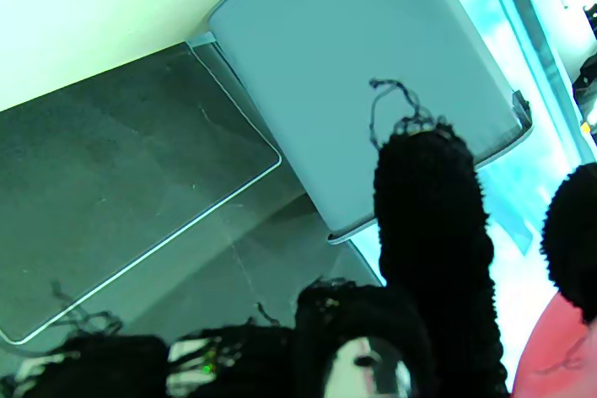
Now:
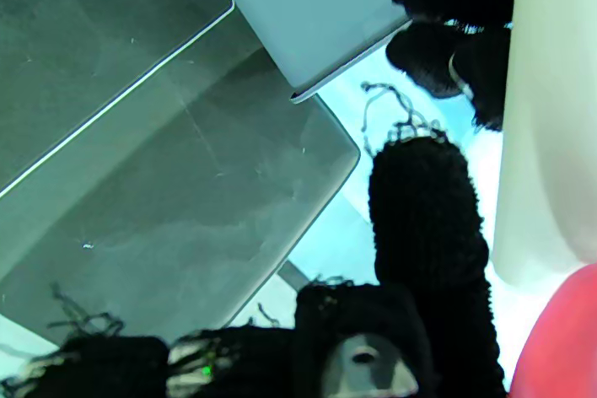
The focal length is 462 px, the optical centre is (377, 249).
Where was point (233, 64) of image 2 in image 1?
[276, 208]
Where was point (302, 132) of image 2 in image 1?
[332, 268]
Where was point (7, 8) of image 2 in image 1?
[93, 157]
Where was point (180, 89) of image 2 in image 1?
[229, 228]
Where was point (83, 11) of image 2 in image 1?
[156, 161]
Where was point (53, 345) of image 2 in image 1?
out of view
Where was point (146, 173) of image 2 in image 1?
[190, 302]
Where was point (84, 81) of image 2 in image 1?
[148, 218]
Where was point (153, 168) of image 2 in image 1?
[196, 297]
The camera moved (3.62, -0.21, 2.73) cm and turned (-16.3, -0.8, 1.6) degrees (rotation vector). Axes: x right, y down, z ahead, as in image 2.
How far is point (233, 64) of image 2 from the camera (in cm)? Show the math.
Match in image 1: (276, 208)
Lens distortion: small
With the camera's turn undone = (276, 208) rotated by (16.3, 0.8, -1.6) degrees = (273, 72)
Shift in x = 273 - 233 = 40 px
Pixels from centre = 273 - 377 = -104 px
Depth = (focal length · move right - pixels from centre · move ahead) / shift = (462 · 3.62 - (-104) · 2.73) / 40 = (1672.44 - (-283.92)) / 40 = 1956.36 / 40 = 48.9 cm
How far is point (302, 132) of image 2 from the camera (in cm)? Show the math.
Match in image 1: (332, 268)
Lens distortion: small
With the camera's turn undone = (332, 268) rotated by (16.3, 0.8, -1.6) degrees = (336, 136)
Shift in x = 336 - 302 = 34 px
Pixels from centre = 336 - 377 = -41 px
Depth = (focal length · move right - pixels from centre · move ahead) / shift = (462 · 3.62 - (-41) · 2.73) / 34 = (1672.44 - (-111.93)) / 34 = 1784.37 / 34 = 52.5 cm
